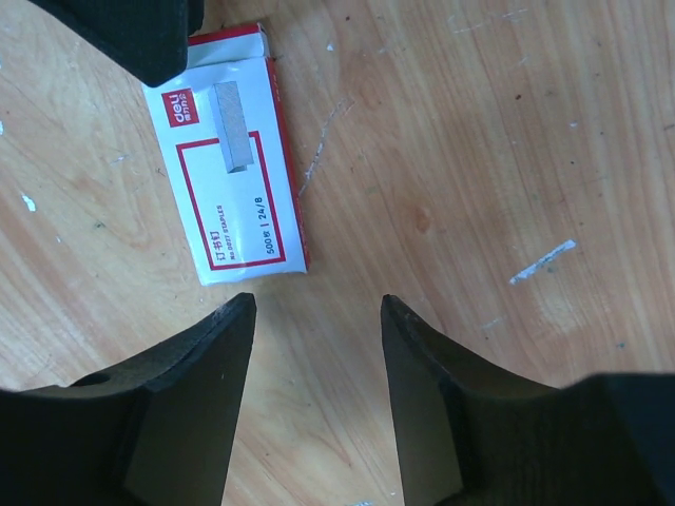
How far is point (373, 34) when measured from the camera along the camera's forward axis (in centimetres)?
12.4

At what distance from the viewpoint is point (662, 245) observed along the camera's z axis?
0.475 feet

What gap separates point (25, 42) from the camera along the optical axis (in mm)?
128

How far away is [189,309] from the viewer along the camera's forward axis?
0.526 feet

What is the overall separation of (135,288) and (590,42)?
17.7 centimetres

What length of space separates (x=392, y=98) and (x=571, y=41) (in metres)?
0.056

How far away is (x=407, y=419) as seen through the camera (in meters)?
0.101

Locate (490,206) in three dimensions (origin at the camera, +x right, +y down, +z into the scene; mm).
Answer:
(54, -15, 142)

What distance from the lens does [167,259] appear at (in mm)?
153

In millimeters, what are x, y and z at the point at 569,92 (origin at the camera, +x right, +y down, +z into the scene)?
(74, -50, 128)

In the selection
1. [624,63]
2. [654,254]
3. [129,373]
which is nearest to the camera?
[129,373]

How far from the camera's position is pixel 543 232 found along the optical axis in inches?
5.70

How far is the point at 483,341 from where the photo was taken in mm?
161

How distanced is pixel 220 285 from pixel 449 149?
9.6 centimetres

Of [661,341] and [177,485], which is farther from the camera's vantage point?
[661,341]

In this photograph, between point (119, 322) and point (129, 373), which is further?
point (119, 322)

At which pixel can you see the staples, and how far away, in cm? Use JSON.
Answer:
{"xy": [233, 127], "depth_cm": 12.4}

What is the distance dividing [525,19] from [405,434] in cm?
12.4
